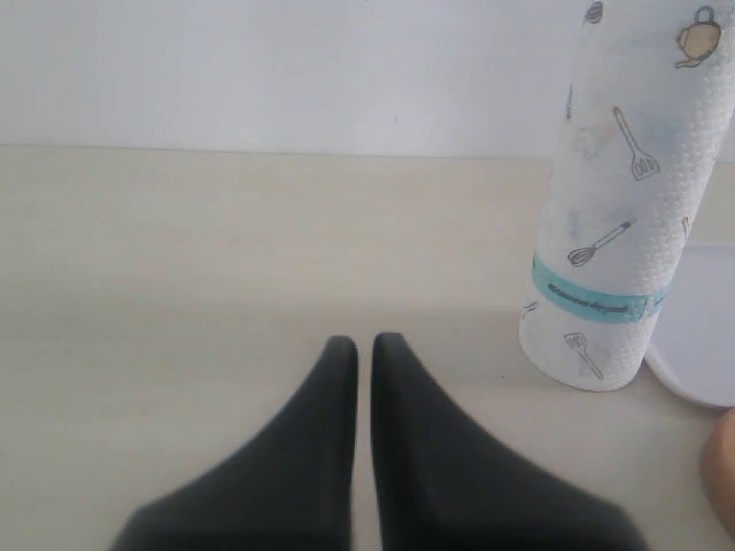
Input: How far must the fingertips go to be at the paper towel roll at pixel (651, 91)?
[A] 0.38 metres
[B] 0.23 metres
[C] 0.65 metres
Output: [B] 0.23 metres
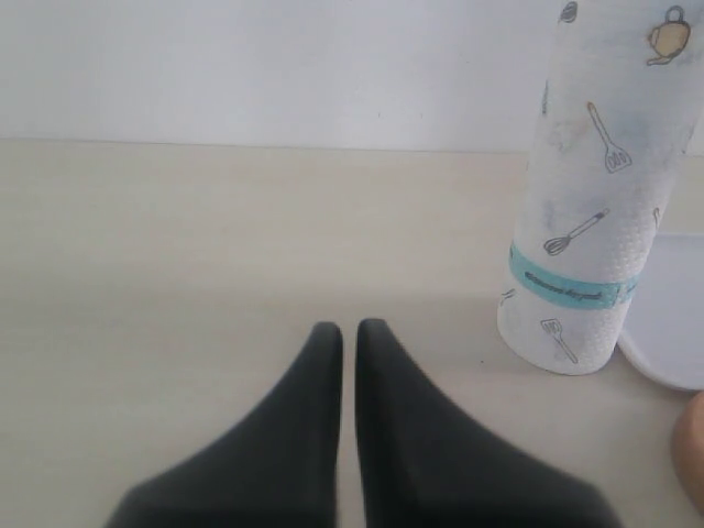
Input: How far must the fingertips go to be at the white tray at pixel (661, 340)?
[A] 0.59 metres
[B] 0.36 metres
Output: [B] 0.36 metres
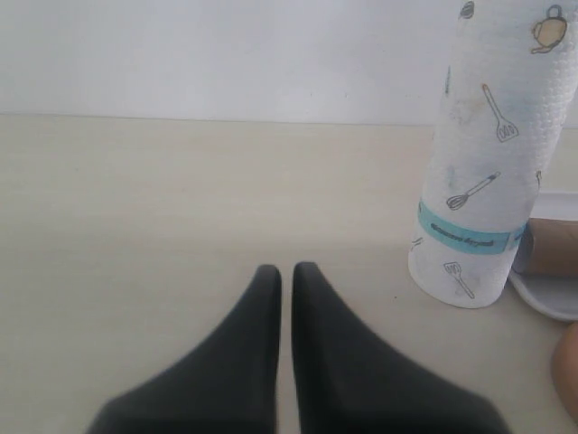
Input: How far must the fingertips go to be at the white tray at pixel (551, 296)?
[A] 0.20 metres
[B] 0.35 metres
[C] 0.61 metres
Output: [B] 0.35 metres
